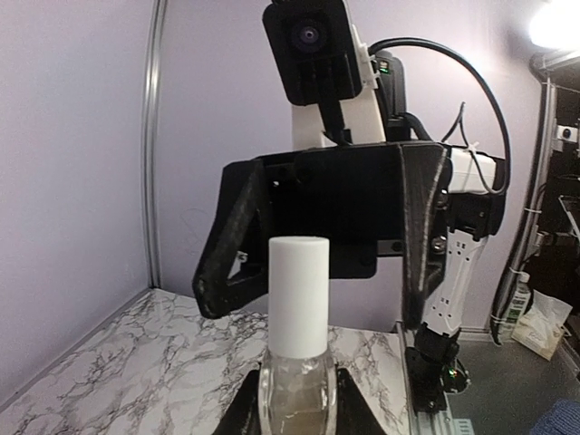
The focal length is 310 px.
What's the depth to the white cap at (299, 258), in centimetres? 7.3
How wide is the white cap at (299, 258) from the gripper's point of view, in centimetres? 1.5
